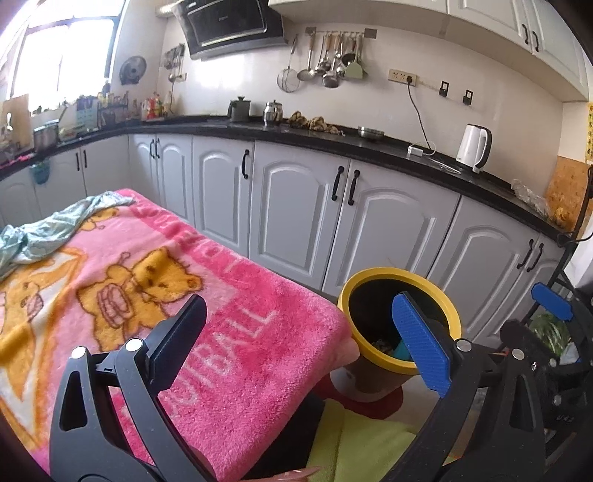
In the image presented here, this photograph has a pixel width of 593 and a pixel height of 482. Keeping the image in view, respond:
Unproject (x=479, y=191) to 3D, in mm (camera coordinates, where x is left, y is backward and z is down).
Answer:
(-588, -550, -143)

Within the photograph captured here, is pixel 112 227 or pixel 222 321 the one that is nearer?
pixel 222 321

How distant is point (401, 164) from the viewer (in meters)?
0.647

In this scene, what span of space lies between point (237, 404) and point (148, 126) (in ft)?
5.202

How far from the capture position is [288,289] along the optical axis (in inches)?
13.97

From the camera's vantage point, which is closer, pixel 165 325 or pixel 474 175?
pixel 165 325

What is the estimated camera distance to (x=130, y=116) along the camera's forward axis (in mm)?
1503

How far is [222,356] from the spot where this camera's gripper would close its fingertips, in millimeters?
175

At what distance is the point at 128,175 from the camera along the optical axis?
140.4 cm

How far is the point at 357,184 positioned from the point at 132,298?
727 mm

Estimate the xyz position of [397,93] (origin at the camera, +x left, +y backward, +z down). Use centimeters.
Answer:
(-55.6, -99.0, -78.2)

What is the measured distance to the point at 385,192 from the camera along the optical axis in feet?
2.389

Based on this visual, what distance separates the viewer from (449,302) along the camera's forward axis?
0.425 metres

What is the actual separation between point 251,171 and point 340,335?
0.802 m

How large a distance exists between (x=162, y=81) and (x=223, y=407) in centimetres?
258.7

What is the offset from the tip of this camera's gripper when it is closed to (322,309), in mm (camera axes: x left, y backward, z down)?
(-39, -195, 73)

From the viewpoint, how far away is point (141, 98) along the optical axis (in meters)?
1.551

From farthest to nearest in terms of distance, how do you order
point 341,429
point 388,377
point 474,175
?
point 474,175
point 388,377
point 341,429

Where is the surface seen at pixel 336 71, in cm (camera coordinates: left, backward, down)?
(-23.1, -104.6, -94.3)

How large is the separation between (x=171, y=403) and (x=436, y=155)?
1.355 metres

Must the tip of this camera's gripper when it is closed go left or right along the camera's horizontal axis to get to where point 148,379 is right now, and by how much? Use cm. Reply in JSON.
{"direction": "left", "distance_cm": 5.0}

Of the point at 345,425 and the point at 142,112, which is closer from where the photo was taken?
the point at 345,425

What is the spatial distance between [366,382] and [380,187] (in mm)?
595

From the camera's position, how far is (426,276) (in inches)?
30.45

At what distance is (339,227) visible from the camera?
864mm

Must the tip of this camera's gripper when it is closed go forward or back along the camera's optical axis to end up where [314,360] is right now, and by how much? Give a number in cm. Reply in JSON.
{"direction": "forward", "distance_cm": 12.0}

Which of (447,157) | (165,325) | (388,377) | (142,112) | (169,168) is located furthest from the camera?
(142,112)
